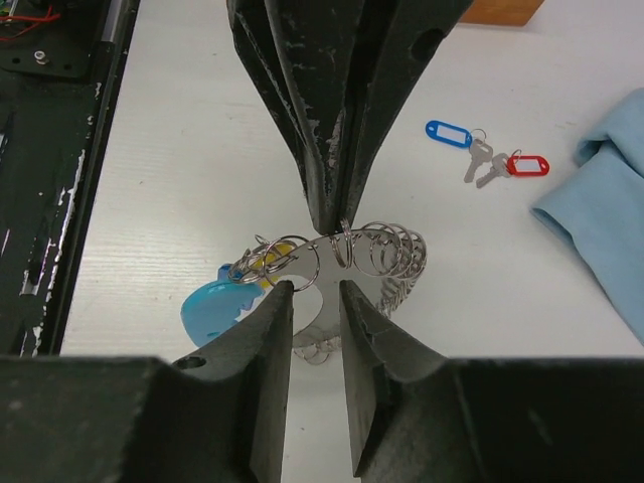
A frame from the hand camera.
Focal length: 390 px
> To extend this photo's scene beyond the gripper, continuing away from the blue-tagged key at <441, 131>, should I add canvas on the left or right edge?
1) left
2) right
1
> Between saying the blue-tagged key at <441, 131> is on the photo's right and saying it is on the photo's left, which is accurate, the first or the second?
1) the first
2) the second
1
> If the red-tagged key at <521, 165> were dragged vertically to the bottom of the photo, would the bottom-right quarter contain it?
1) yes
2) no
1
